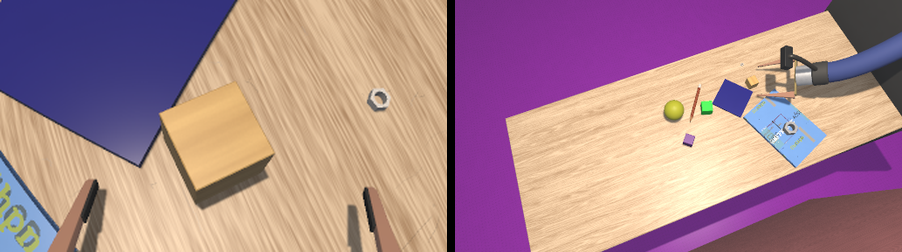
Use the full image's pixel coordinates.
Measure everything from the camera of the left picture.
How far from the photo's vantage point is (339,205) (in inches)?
6.96

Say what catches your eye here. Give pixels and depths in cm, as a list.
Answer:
- tile [104, 33]: 18.9 cm
- block [215, 140]: 15.0 cm
- nut [381, 96]: 19.4 cm

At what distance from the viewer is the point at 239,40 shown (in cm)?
20.0

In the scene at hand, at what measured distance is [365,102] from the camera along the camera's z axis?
194mm

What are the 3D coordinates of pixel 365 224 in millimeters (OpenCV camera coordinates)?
(61, 43, 175)

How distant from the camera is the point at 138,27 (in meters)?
0.191

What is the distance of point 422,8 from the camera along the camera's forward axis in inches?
8.58

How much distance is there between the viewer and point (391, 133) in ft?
0.624

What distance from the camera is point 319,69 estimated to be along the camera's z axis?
198 millimetres

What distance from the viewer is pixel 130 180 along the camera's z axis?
174mm
